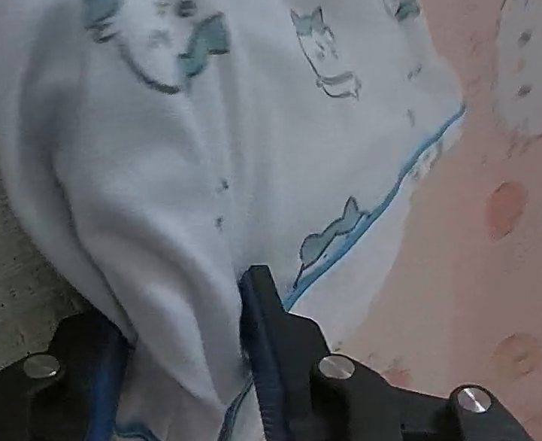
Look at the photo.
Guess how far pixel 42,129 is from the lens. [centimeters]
7.9cm.
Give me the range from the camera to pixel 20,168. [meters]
0.080m.
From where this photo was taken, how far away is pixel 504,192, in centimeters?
51.6cm.
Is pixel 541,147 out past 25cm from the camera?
Yes.
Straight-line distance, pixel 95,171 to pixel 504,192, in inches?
21.3in.
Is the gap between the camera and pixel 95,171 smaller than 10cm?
Yes.
